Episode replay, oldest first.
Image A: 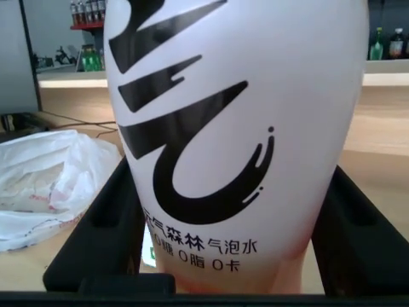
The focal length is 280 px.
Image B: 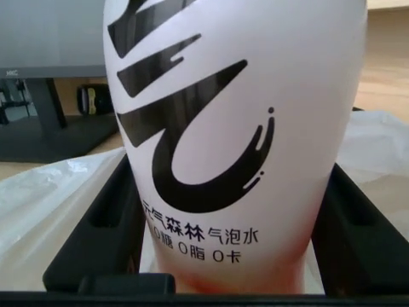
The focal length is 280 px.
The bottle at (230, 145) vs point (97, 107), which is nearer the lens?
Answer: The bottle at (230, 145) is the nearer one.
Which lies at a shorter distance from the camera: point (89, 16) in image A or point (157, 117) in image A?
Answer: Point (157, 117) in image A, by the look of it.
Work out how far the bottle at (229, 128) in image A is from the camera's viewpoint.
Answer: Somewhere near 63 mm.
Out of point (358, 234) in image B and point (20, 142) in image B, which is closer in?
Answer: Point (358, 234) in image B, I think.
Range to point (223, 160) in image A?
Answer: About 66 mm.
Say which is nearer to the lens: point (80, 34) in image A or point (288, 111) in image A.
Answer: Point (288, 111) in image A is nearer.
